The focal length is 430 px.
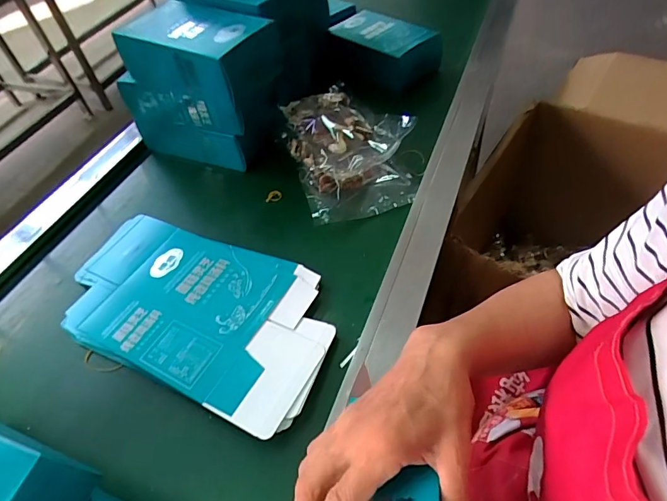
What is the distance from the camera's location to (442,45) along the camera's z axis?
0.836m

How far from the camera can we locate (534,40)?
1.215 meters

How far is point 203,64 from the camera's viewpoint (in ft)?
1.824

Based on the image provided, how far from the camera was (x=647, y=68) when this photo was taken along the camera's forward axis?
85.6cm

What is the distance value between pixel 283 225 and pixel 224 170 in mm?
188

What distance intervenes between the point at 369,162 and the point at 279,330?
0.995 ft

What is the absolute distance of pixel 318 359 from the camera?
1.659 ft

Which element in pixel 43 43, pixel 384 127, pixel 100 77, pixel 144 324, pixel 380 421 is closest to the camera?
pixel 380 421

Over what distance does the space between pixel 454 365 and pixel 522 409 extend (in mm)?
212

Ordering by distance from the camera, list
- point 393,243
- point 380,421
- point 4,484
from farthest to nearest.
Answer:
point 393,243
point 4,484
point 380,421

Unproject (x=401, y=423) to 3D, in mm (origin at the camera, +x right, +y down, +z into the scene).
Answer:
(41, 104, 256)

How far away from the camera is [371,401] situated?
0.924 ft

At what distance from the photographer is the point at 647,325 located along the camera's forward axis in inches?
9.67

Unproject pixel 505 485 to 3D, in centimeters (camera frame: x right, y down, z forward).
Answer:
(15.5, 21.1, 38.3)

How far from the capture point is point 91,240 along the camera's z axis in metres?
0.702

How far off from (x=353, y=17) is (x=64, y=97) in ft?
5.244

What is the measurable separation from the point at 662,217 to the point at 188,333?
491mm

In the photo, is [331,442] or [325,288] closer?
[331,442]

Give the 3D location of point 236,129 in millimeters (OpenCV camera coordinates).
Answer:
(-158, -197, 695)

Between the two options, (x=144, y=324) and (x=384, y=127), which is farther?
(x=384, y=127)

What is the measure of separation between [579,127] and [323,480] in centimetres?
107.0

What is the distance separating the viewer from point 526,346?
13.56 inches

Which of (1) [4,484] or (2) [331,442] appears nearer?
(2) [331,442]
